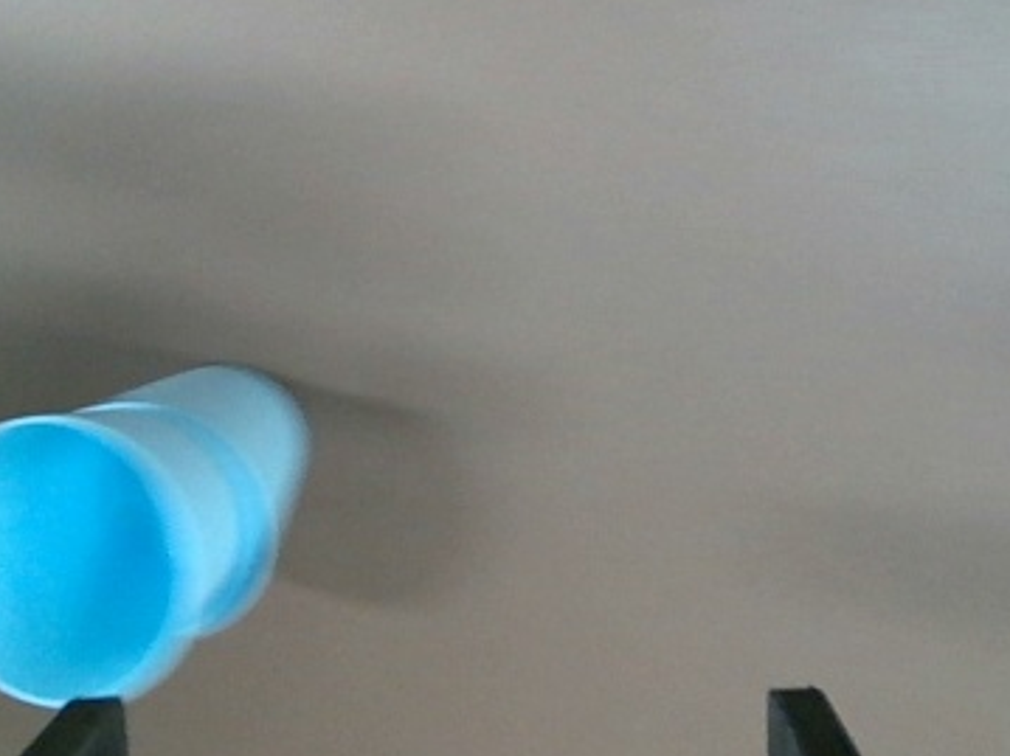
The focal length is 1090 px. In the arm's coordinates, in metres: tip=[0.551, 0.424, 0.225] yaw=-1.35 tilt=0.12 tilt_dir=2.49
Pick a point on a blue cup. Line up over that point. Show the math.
Blue cup: at (175, 538)
Where the gripper would land: (548, 355)
Gap right in the picture: about -0.086 m
Gap up in the picture: about -0.017 m
Picture right, in the arm's axes = (cos(yaw), sin(yaw)) = (cos(-1.35), sin(-1.35)) = (0.219, -0.976)
Picture up, in the arm's axes = (-sin(yaw), cos(yaw)) = (0.976, 0.219)
Move = gap right * picture right + gap up * picture up = -0.086 * (0.219, -0.976) + (-0.017) * (0.976, 0.219) = (-0.035, 0.080) m
Goal = tip + move = (0.551, 0.424) + (-0.035, 0.080) = (0.516, 0.504) m
Length of the move = sqrt((-0.035)^2 + 0.080^2) = 0.087 m
Already lined up (within 0.02 m)? 0.087 >= 0.02, so no
